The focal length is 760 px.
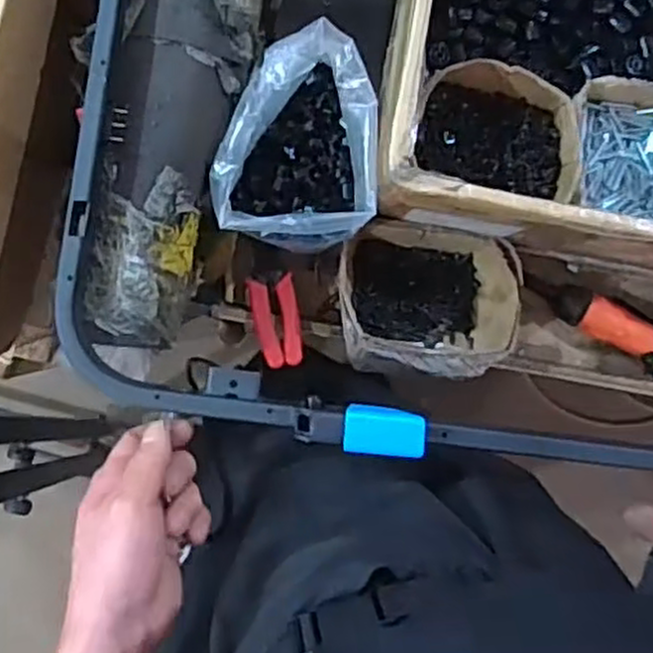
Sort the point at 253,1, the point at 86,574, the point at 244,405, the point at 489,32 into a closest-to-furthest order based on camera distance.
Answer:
the point at 86,574
the point at 244,405
the point at 253,1
the point at 489,32

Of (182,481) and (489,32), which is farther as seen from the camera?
(489,32)

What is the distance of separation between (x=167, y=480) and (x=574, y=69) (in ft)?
1.81

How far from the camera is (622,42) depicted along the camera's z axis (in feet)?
2.46

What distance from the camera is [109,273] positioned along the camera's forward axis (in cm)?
57.0

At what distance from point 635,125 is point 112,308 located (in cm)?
54.9

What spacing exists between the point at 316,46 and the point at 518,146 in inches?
9.58

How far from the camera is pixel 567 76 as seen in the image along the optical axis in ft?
2.44

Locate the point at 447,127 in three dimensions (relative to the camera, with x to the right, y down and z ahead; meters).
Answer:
(0.120, -0.199, 0.736)

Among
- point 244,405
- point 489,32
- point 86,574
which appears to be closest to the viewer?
point 86,574

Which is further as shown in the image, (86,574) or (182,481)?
(182,481)

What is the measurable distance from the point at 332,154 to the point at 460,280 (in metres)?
0.21

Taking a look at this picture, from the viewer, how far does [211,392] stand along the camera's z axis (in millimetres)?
550

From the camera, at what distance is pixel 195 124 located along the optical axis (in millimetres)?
604

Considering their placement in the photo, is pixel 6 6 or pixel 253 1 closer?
pixel 6 6

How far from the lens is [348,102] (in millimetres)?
624

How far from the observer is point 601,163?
0.75 metres

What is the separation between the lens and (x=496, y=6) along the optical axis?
74.0cm

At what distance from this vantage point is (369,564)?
45.6cm

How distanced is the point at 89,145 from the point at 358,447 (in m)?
0.29

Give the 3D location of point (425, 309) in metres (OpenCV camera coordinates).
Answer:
(0.100, -0.021, 0.790)

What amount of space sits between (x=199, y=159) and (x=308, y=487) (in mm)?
278

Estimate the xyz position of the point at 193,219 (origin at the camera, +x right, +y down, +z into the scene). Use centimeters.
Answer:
(-10.9, -8.9, 60.8)
